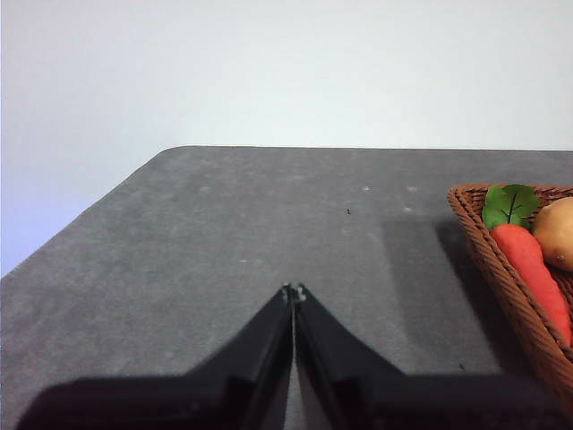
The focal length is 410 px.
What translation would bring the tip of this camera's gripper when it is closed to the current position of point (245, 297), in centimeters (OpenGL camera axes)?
(-4.2, -4.6, -22.6)

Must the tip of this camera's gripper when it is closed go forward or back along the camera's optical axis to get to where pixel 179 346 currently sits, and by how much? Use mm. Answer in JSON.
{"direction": "forward", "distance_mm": 174}

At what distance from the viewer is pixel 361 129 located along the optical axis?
2.450 ft

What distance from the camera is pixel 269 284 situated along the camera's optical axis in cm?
37.7

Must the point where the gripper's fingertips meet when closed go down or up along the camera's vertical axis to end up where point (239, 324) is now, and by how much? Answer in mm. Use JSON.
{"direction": "down", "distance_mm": 61}

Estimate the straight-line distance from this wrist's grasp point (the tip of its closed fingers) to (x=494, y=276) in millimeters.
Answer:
217

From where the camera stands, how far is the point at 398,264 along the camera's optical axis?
40.7 cm

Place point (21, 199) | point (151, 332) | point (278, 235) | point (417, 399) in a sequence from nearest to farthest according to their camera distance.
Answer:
point (417, 399), point (151, 332), point (278, 235), point (21, 199)

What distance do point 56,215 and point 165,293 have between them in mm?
612

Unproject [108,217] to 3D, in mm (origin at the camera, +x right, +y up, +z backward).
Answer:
(-228, -2, -505)

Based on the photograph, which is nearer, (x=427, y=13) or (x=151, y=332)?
(x=151, y=332)

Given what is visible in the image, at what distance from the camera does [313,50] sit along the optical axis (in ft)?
2.282

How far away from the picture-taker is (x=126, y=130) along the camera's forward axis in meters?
0.768

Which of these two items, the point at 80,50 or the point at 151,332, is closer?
the point at 151,332

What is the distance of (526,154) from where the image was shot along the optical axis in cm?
72.0

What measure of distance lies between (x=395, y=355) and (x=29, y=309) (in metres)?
0.303

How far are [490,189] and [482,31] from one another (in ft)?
1.310

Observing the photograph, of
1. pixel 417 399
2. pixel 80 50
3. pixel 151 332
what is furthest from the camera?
pixel 80 50

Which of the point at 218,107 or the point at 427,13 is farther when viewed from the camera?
the point at 218,107

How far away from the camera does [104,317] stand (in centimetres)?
33.6

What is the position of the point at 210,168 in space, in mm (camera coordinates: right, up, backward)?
(-136, 77, -672)

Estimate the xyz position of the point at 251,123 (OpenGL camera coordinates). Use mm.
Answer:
(-78, 171, -752)

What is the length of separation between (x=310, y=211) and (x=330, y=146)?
281 millimetres

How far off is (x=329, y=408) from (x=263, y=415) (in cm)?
1.4

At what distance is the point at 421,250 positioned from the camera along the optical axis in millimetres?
432

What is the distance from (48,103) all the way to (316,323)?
2.728 feet

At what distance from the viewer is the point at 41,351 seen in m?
0.302
